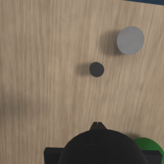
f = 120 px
Behind the cylinder @ x=129, y=40, at a greater camera distance, sits the surface at x=76, y=83, by 0.05 m.
Behind the cap @ x=96, y=69, at a greater camera distance, sits the surface at x=161, y=107, by 0.04 m.
Behind the surface at x=37, y=28, at a greater camera distance, sits the surface at x=163, y=2, by 0.73 m.
The camera sees the surface at x=26, y=111 at a depth of 0.24 m.
Straight-line distance, the cap @ x=96, y=69 to the cylinder @ x=129, y=40: 0.07 m.
The surface at x=40, y=109 lies at roughly 0.24 m from the camera.
